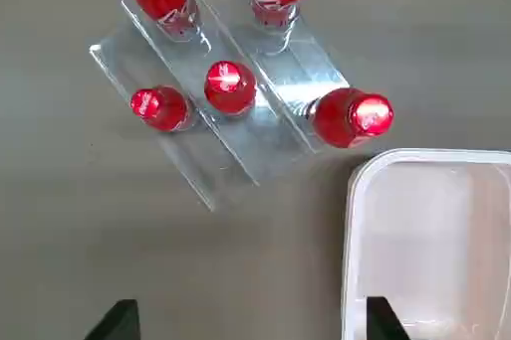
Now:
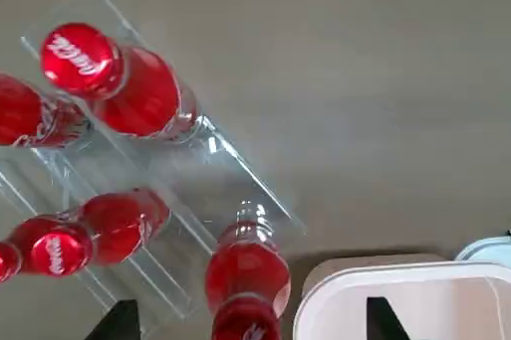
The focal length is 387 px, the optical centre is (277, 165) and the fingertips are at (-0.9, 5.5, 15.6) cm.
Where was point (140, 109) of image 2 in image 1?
out of view
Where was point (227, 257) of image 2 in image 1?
[338, 95]
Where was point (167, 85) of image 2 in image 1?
out of view
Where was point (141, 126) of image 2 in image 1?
out of view
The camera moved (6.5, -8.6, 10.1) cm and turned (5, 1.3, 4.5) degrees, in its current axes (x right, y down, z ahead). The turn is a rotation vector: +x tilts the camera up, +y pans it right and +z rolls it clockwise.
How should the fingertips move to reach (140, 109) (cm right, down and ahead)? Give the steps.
Same point in image 1: out of view, so can't triangulate
Depth by eye ≈ 20.4 cm
Right of the camera = (x − centre x) × depth / focal length = (140 − 277) × 20.4 / 387 = -7.2 cm
Down from the camera = (y − centre y) × depth / focal length = (109 − 165) × 20.4 / 387 = -3.0 cm
From the fingertips = (right, down, depth) − fingertips = (-7.2, -3.0, 20.4) − (-0.9, 5.5, 15.6) = (-6.3, -8.5, 4.8) cm
Between the fingers? no
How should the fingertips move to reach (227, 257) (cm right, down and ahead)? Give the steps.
Same point in image 1: (338, 95)
Lens distortion: small
Corrected for the turn = (338, 95) rotated by (-5, -1.3, -4.5) degrees = (324, 125)
Disparity in y = 125 − 257 = -132 px
Pixels from centre = 125 − 165 = -40 px
Depth = (focal length × move down − pixels from centre × move ahead) / disparity = (387 × (-8.6) − (-40) × 10.1) / (-132) = (-3328.2 − (-404)) / (-132) = -2924.2 / (-132) = 22.2 cm
Right of the camera = (x − centre x) × depth / focal length = (227 − 277) × 22.2 / 387 = -2.9 cm
Down from the camera = (y − centre y) × depth / focal length = (257 − 165) × 22.2 / 387 = 5.3 cm
From the fingertips = (right, down, depth) − fingertips = (-2.9, 5.3, 22.2) − (-0.9, 5.5, 15.6) = (-2.0, -0.2, 6.6) cm
Between the fingers? no
